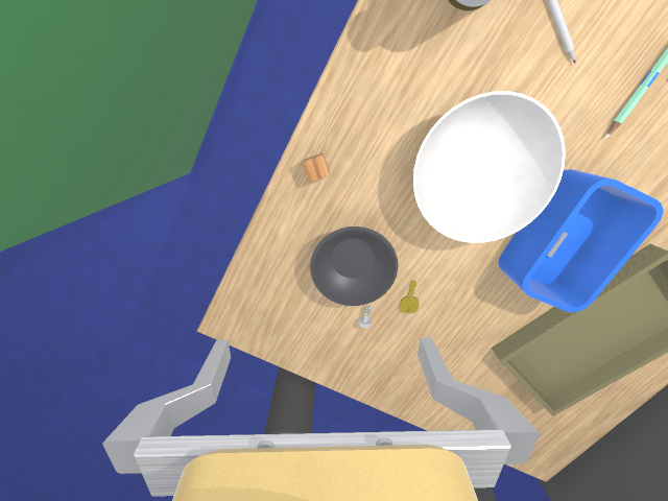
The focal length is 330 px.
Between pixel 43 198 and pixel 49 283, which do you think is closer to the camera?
pixel 43 198

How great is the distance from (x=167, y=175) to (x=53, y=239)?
624mm

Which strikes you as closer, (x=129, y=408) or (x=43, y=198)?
(x=43, y=198)

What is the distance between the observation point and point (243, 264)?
1.566ft

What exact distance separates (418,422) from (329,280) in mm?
335

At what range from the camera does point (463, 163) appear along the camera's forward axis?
1.370ft

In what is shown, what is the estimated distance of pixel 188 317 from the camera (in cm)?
131.2

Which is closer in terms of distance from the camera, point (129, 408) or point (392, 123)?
point (392, 123)

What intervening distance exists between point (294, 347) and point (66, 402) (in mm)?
1578

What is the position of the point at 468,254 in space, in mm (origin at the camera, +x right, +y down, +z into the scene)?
(191, 5, 470)

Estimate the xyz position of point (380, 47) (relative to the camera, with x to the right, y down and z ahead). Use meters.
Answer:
(0.052, -0.229, 0.373)

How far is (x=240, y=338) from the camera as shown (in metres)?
0.527

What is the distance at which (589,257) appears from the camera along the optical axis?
443 millimetres

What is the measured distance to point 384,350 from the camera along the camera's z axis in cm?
53.5

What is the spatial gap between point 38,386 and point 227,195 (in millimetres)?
1265

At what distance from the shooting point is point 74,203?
22.98 inches

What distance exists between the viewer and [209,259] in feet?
3.983
